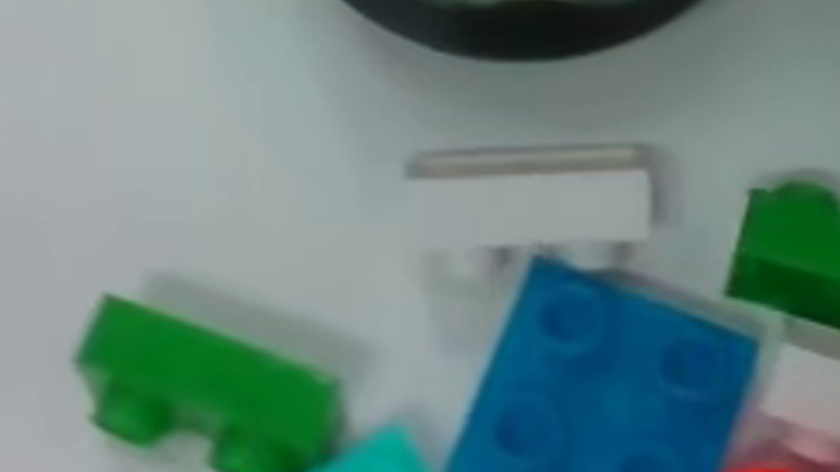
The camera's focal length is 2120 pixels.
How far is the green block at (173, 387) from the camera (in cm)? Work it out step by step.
Real size ≈ 3.2 cm
Endpoints: (82, 354), (332, 444)
Apparent size = √((332 - 82)² + (444 - 354)²) = 266 px
Depth = focal length × real size / apparent size = 2120 × 3.2 / 266 = 25.5 cm
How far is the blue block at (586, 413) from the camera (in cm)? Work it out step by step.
Real size ≈ 3.0 cm
Endpoints: (488, 375), (720, 465)
Apparent size = √((720 - 488)² + (465 - 375)²) = 249 px
Depth = focal length × real size / apparent size = 2120 × 3.0 / 249 = 25.5 cm
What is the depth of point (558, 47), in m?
0.284
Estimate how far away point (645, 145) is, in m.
0.290
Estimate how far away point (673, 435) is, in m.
0.258
